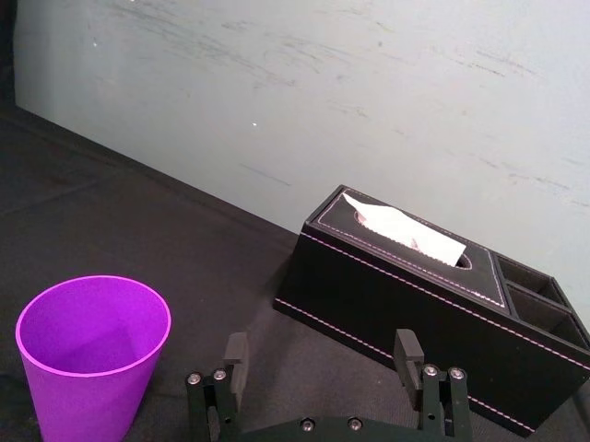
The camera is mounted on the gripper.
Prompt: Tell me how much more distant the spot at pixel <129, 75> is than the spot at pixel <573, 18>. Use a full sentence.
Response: The extra depth of the spot at pixel <129, 75> over the spot at pixel <573, 18> is 26.6 centimeters.

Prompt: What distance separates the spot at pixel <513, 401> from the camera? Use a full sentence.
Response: The camera sees the spot at pixel <513, 401> at a depth of 28.9 centimeters.

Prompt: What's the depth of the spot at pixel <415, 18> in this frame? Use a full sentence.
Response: The camera is separated from the spot at pixel <415, 18> by 56.5 centimeters.

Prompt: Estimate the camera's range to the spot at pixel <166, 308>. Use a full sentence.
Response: The estimated depth of the spot at pixel <166, 308> from the camera is 18.9 centimeters.

